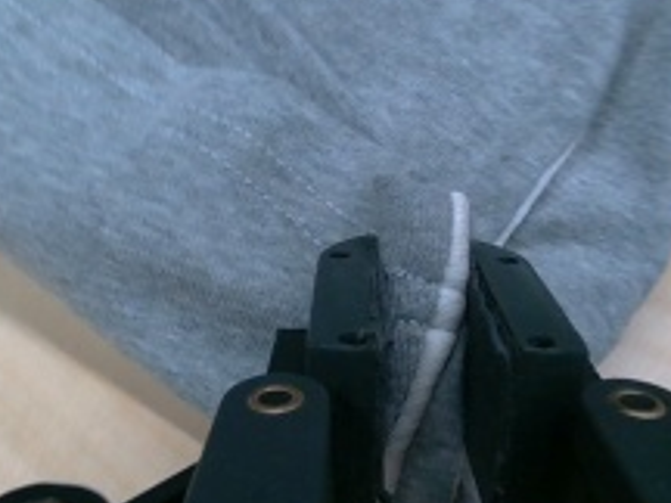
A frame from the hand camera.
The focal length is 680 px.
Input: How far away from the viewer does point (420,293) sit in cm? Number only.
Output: 9.3
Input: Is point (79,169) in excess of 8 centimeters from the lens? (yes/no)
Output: yes
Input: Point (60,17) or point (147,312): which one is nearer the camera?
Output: point (147,312)
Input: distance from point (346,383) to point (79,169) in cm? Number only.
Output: 5.6
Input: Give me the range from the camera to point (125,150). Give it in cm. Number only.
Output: 10.4
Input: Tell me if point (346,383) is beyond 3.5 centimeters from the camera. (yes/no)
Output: yes
